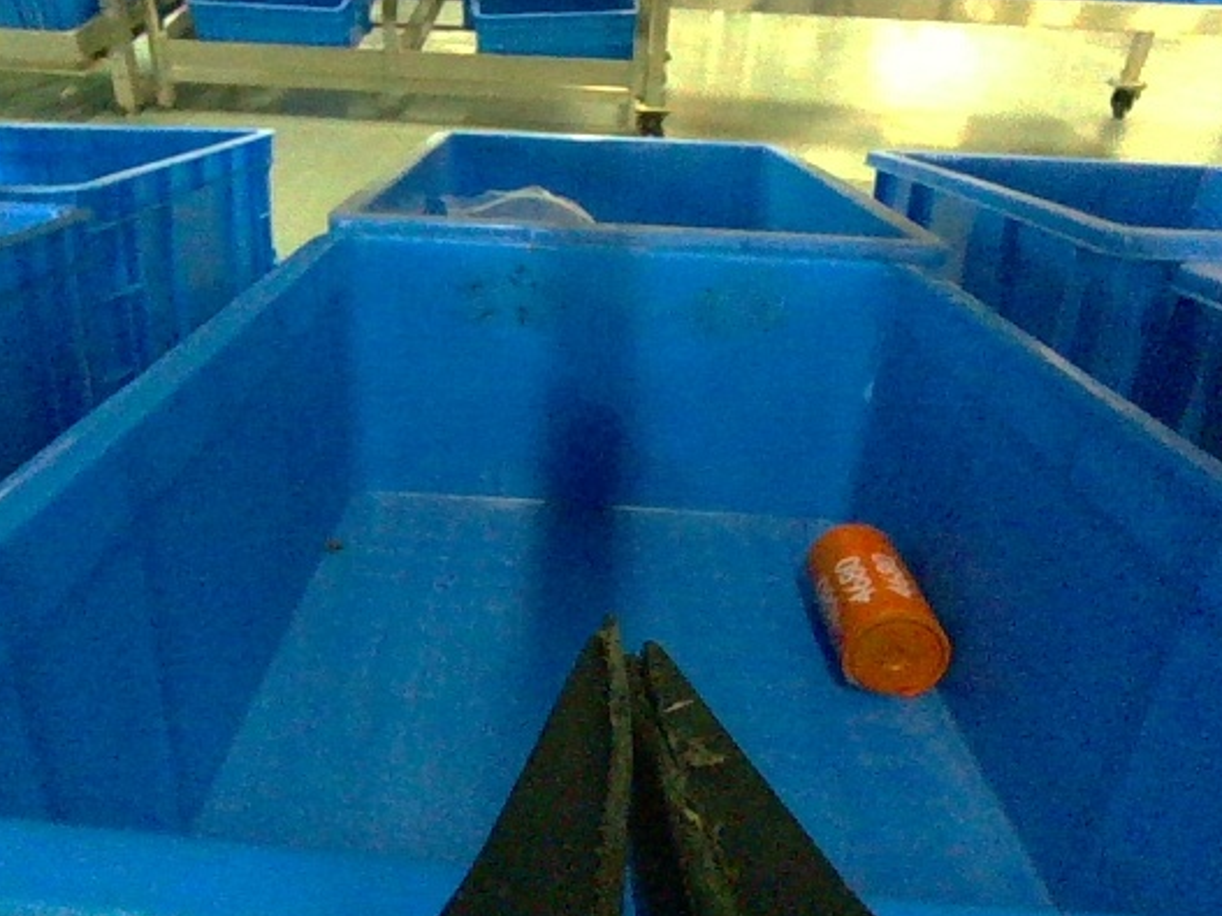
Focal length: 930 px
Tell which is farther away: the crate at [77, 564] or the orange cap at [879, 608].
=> That's the orange cap.
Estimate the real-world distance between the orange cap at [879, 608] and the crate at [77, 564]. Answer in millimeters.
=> Somewhere around 325mm.
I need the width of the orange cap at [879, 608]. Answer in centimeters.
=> It's about 4.6cm across.
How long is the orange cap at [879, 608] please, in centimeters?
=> Probably 8.9cm.
